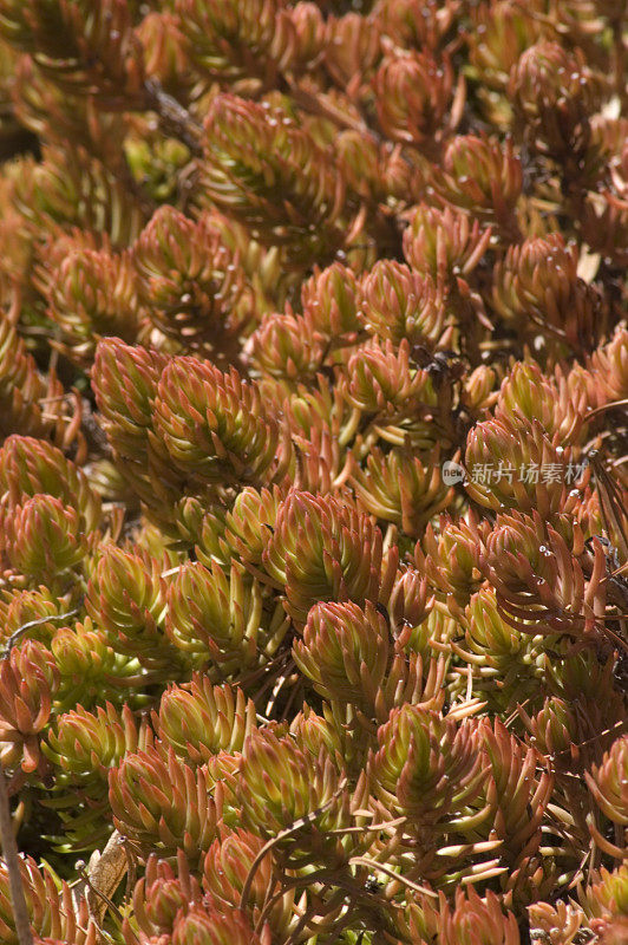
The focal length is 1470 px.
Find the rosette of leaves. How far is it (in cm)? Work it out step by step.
Position in the image: (430, 783)
Edge pixels: (413, 705), (451, 868)
Size in the image = √((451 − 413)² + (868 − 705)²) = 167 px
True size ≈ 3.2 cm
Distance = focal length × true size ÷ size in the image = 1470 × 3.2 ÷ 167 = 28.2 cm
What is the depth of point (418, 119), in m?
0.418
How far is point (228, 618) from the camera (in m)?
0.330
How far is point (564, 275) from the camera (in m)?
0.367
